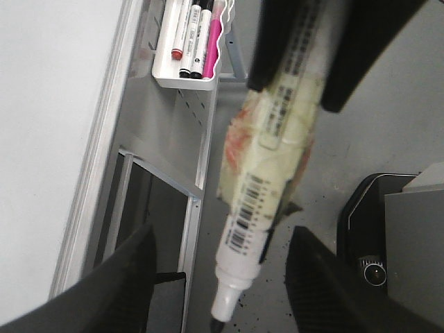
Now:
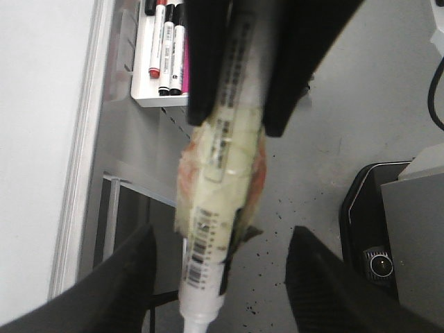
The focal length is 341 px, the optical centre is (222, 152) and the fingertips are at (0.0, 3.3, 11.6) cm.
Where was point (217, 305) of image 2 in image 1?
[255, 273]
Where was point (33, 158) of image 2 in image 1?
[57, 121]
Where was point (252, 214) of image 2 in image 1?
[293, 191]
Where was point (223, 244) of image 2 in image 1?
[270, 212]
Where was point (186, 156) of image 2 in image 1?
[236, 123]
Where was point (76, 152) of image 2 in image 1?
[99, 121]
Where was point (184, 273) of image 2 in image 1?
[225, 238]
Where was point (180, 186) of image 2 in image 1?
[227, 154]
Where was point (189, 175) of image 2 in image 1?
[238, 142]
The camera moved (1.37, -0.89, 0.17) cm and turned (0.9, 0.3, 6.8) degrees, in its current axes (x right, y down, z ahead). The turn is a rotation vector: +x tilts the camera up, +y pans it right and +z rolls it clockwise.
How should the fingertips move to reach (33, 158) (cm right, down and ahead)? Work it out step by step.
In image 1: (57, 121)
Lens distortion: small
Without the rotation = (57, 121) rotated by (-0.9, -0.3, -6.8) degrees = (53, 146)
Shift in x = 53 - 33 = 20 px
Pixels from centre = 53 - 222 = -169 px
Depth = (focal length * move right - pixels from centre * move ahead) / shift = (341 * 1.37 - (-169) * 0.17) / 20 = (467.17 - (-28.73)) / 20 = 495.9 / 20 = 24.8 cm
Right of the camera = (x - centre x) * depth / focal length = (33 - 222) * 24.8 / 341 = -13.7 cm
Down from the camera = (y - centre y) * depth / focal length = (158 - 152) * 24.8 / 341 = 0.4 cm
From the fingertips = (right, down, depth) - fingertips = (-13.7, 0.4, 24.8) - (0.0, 3.3, 11.6) = (-13.7, -2.9, 13.2) cm
Would closing now pinch that exact spot? no
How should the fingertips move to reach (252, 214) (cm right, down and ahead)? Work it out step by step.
In image 1: (293, 191)
Lens distortion: small
Without the rotation = (293, 191) rotated by (-0.9, -0.3, -6.8) degrees = (296, 188)
Shift in x = 296 - 252 = 44 px
Pixels from centre = 296 - 222 = 74 px
Depth = (focal length * move right - pixels from centre * move ahead) / shift = (341 * 1.37 - 74 * 0.17) / 44 = (467.17 - 12.58) / 44 = 454.59 / 44 = 10.3 cm
Right of the camera = (x - centre x) * depth / focal length = (252 - 222) * 10.3 / 341 = 0.9 cm
Down from the camera = (y - centre y) * depth / focal length = (214 - 152) * 10.3 / 341 = 1.9 cm
From the fingertips = (right, down, depth) - fingertips = (0.9, 1.9, 10.3) - (0.0, 3.3, 11.6) = (0.9, -1.4, -1.3) cm
Would closing now pinch that exact spot? no
